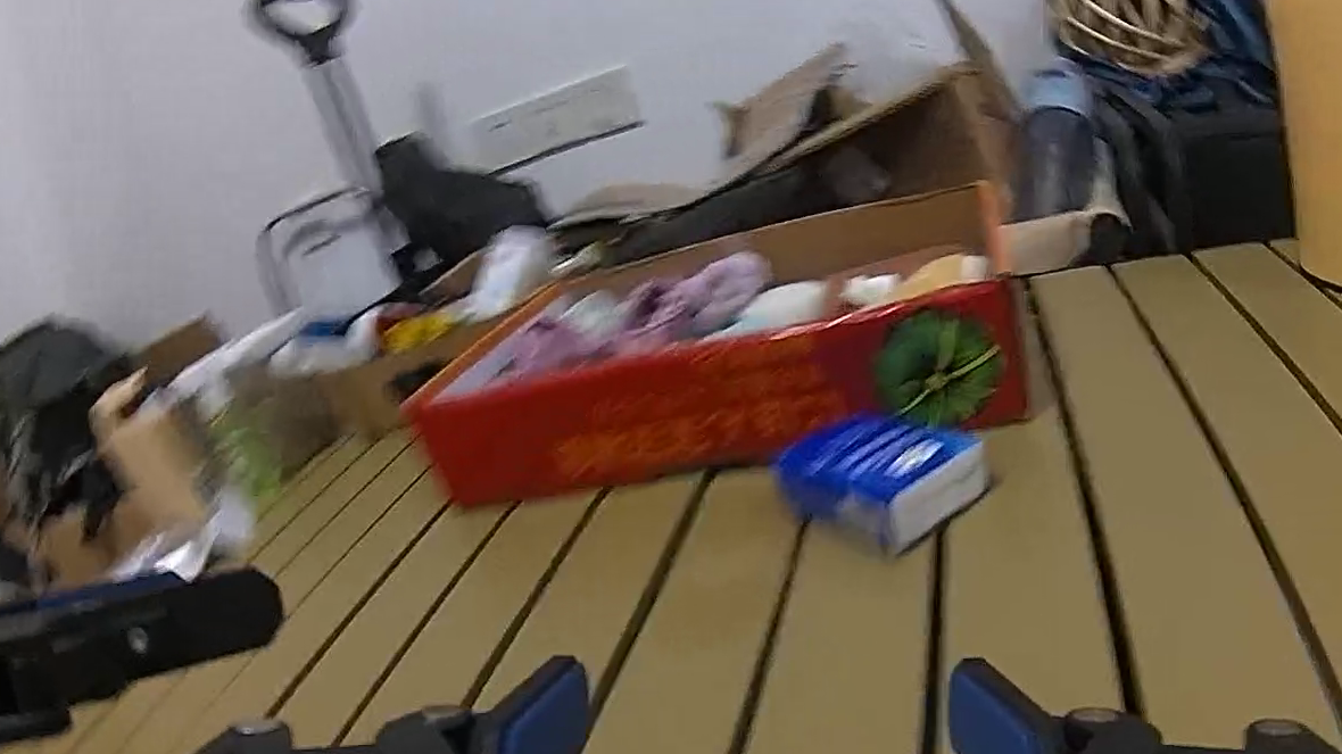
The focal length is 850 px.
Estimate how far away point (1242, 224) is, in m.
0.546
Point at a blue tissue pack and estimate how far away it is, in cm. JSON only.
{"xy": [891, 481], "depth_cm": 30.8}
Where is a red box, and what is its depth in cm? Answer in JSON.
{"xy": [935, 358], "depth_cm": 35.9}
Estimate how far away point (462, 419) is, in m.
0.422
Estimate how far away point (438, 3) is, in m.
1.037
